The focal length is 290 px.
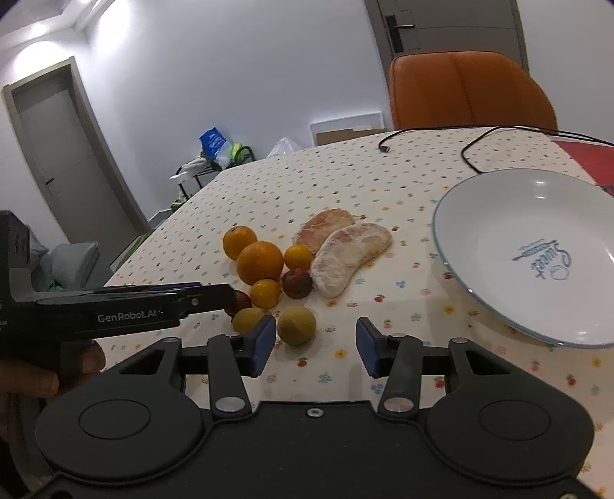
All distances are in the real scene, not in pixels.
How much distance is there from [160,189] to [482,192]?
2740 mm

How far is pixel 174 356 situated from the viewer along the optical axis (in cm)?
7.6

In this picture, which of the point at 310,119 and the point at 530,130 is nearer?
the point at 530,130

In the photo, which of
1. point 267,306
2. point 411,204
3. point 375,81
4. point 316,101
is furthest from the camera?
point 316,101

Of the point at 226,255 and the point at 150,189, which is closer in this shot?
the point at 226,255

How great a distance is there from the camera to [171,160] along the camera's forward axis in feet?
7.016

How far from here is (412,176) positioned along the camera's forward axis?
13.84 inches

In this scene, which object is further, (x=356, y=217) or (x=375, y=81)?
(x=375, y=81)

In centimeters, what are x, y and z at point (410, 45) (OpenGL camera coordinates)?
(52.6, 115.2, -120.9)

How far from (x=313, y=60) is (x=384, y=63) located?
41.9 cm

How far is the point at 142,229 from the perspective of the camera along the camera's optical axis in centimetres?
249.1

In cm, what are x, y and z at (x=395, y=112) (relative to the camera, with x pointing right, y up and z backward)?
(16.5, 29.2, -52.7)

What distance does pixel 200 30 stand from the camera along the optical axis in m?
1.375

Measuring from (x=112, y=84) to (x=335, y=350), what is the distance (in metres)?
2.847

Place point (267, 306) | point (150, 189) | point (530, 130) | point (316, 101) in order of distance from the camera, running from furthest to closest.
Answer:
point (150, 189)
point (316, 101)
point (530, 130)
point (267, 306)

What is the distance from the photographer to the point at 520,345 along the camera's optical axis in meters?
0.142

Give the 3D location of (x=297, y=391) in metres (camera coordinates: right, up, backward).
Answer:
(-0.011, -0.087, -0.167)

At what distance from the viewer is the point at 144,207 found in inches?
99.42

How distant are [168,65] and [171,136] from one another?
605mm

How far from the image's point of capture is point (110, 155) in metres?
2.103

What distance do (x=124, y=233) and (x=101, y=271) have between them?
51.26 inches

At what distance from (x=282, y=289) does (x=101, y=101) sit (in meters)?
2.952

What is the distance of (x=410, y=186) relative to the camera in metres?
0.329
